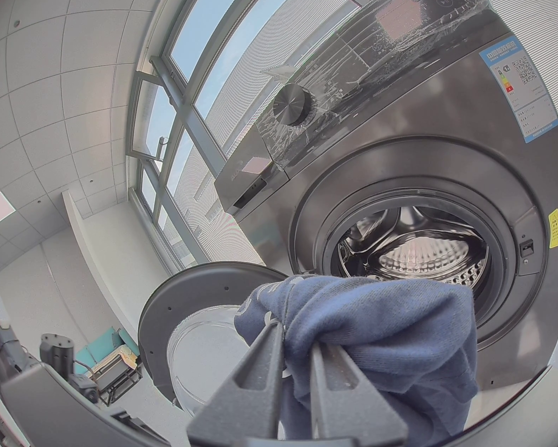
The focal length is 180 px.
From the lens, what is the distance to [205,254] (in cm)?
261.5

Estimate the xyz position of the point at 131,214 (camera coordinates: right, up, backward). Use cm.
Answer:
(-310.8, 19.4, -329.0)

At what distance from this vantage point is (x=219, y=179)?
1.385 feet

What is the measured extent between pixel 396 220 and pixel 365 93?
41.6 cm

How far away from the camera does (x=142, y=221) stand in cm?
334.3

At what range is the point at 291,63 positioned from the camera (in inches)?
35.23

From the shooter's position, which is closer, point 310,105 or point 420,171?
point 420,171

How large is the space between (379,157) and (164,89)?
2190mm

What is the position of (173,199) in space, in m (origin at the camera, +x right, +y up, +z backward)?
(-1.625, 0.369, -2.619)

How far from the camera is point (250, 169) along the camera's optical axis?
13.12 inches

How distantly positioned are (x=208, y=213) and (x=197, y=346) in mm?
1928

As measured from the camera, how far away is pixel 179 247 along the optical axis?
319.9 cm

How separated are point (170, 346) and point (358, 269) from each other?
1.824 ft

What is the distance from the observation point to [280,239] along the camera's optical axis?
38.4 centimetres

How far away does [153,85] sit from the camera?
1.619 metres

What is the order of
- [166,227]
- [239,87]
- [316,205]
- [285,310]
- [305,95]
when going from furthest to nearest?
1. [166,227]
2. [239,87]
3. [316,205]
4. [305,95]
5. [285,310]

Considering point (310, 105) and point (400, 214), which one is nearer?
point (310, 105)

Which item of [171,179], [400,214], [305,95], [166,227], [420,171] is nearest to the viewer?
[420,171]

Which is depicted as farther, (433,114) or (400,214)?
(400,214)

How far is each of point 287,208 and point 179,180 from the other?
2.371m

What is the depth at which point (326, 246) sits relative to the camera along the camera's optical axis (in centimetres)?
31.9

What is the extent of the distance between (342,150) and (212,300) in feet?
1.144

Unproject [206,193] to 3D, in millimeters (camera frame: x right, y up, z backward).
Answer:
(-787, 323, -1928)
